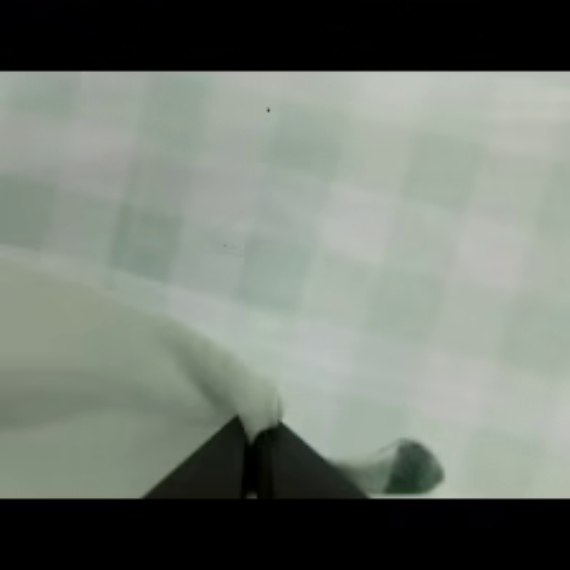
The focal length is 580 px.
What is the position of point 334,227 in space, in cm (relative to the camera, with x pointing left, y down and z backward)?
(-5.1, -5.2, -33.8)

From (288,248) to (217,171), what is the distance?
6.1 centimetres

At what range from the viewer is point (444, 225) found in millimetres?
335

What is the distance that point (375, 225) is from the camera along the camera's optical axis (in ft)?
1.106

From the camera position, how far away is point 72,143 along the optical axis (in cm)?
34.4

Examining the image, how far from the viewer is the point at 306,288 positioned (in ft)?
1.123

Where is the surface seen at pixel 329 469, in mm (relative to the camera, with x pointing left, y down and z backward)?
(-21, 39, -149)

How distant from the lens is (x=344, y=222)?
1.108ft

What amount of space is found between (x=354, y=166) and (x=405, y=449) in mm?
168

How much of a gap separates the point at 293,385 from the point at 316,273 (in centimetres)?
6.8

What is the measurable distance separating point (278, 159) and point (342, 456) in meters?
0.180

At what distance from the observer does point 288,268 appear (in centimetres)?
34.2

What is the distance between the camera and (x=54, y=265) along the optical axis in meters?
0.351

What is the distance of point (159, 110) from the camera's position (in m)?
0.339

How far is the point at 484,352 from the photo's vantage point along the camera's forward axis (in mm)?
339

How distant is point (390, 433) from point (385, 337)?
5.8 cm

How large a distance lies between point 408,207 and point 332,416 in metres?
0.130

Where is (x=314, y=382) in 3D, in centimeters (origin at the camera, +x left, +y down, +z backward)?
(-4.0, 3.9, -34.7)
